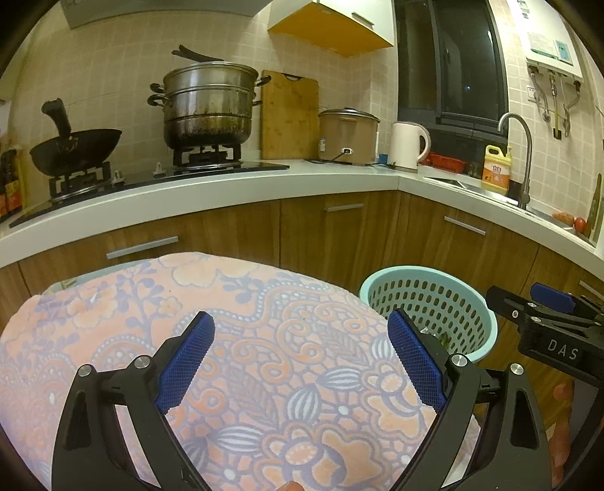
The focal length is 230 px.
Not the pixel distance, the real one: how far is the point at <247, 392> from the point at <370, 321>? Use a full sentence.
A straight line from the point at <247, 392> to the point at <370, 321> would be 14.9 cm long.
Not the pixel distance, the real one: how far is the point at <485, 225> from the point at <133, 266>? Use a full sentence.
A straight line from the point at <485, 225> to the point at <133, 266> would be 80.5 cm long.
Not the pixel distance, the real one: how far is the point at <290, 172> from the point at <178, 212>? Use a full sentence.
A straight line from the point at <290, 172> to the point at <178, 212> would be 25.8 cm long.
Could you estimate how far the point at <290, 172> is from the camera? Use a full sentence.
Seen from the camera, the point at <290, 172> lies at a depth of 49.7 cm.
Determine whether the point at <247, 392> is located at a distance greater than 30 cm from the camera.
No.
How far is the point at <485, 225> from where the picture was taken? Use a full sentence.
Seen from the camera, the point at <485, 225> lies at a depth of 49.7 cm.
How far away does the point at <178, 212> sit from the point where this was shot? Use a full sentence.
Judging by eye, the point at <178, 212> is 35.5 cm from the camera.
